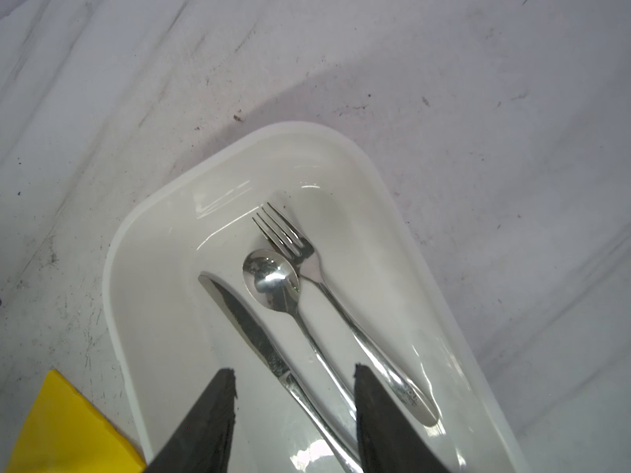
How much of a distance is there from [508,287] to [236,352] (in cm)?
18.3

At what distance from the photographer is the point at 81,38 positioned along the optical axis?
0.761ft

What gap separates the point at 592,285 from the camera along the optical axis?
0.546 feet

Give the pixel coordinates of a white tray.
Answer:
(112, 287)

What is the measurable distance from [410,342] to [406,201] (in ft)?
0.280

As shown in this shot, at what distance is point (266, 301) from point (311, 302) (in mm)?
32

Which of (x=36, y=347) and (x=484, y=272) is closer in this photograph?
(x=484, y=272)

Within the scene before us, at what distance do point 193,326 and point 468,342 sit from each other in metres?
0.189

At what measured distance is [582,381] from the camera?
164 mm

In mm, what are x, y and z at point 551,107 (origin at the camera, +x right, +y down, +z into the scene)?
(142, -74, 174)

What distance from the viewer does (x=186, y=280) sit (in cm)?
20.3

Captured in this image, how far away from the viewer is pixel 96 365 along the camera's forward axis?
211mm

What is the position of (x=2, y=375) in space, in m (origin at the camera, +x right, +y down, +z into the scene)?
(-0.297, 0.123, 0.226)

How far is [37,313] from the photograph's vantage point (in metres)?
0.224

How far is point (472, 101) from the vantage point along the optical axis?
181mm

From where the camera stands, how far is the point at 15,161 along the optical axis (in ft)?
0.777

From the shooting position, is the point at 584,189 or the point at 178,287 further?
the point at 178,287
